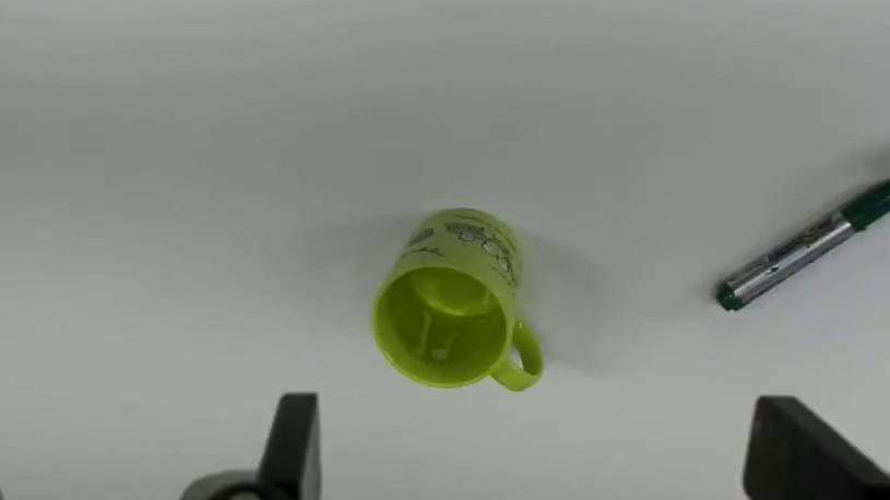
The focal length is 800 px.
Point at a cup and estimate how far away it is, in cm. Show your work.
Pixel: (450, 325)
Endpoints: (458, 210), (458, 387)
Apparent size = 387 - 210 = 177 px
True size ~ 11.9 cm
Distance from the camera = focal length * true size / apparent size = 800 * 11.9 / 177 = 53.8 cm
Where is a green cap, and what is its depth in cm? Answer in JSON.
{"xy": [871, 205], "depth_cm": 46.9}
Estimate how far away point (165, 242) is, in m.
0.616
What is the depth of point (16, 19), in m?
0.552
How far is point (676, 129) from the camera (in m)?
0.493
